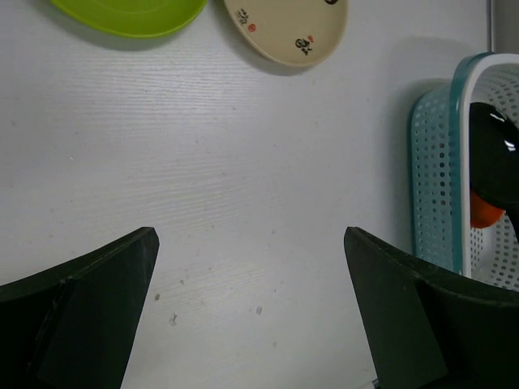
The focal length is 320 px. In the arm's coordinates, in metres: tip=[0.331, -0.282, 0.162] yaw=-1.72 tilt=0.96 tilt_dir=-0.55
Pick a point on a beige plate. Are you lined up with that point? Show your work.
Beige plate: pixel (296, 32)
Going straight down, the gripper lands at: (172, 212)
Error right in the image ≈ 0.127 m
Error up in the image ≈ 0.182 m
Image right, in the arm's axes = (cos(yaw), sin(yaw)) = (cos(-1.72), sin(-1.72)) = (-0.149, -0.989)
Image up, in the arm's axes = (-sin(yaw), cos(yaw)) = (0.989, -0.149)
Move = error right × image right + error up × image up = 0.127 × (-0.149, -0.989) + 0.182 × (0.989, -0.149) = (0.161, -0.153) m
New position = tip + move = (0.331, -0.282) + (0.161, -0.153) = (0.492, -0.435) m
Distance to move = √(0.161² + (-0.153)²) = 0.222 m
Lined up (within 0.02 m)? 0.222 ≥ 0.02, so no
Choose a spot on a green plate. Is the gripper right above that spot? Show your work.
Green plate: pixel (126, 18)
Going straight down, the gripper lands at: (172, 212)
Error right in the image ≈ -0.036 m
Error up in the image ≈ 0.155 m
Image right, in the arm's axes = (cos(yaw), sin(yaw)) = (cos(-1.72), sin(-1.72)) = (-0.149, -0.989)
Image up, in the arm's axes = (-sin(yaw), cos(yaw)) = (0.989, -0.149)
Move = error right × image right + error up × image up = -0.036 × (-0.149, -0.989) + 0.155 × (0.989, -0.149) = (0.159, 0.013) m
New position = tip + move = (0.331, -0.282) + (0.159, 0.013) = (0.490, -0.269) m
Distance to move = √(0.159² + 0.013²) = 0.160 m
Lined up (within 0.02 m)? 0.160 ≥ 0.02, so no
